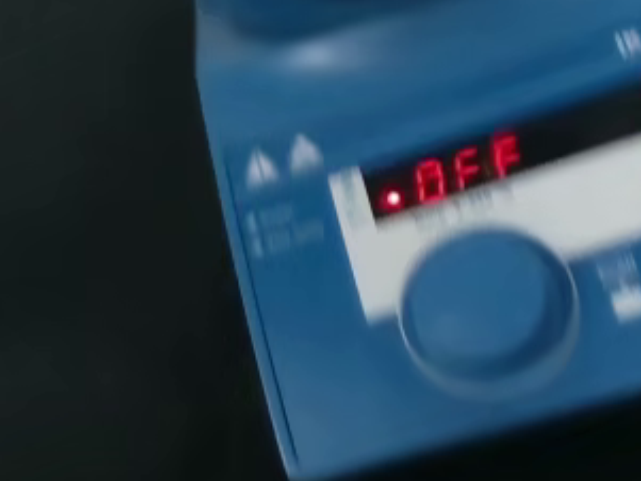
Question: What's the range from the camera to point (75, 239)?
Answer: 41.7 cm.

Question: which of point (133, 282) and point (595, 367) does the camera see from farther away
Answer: Point (133, 282).

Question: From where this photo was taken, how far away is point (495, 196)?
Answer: 32.1 cm.

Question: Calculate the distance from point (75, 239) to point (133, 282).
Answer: 3.2 cm.

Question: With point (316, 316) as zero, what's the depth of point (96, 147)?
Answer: 11.6 cm.

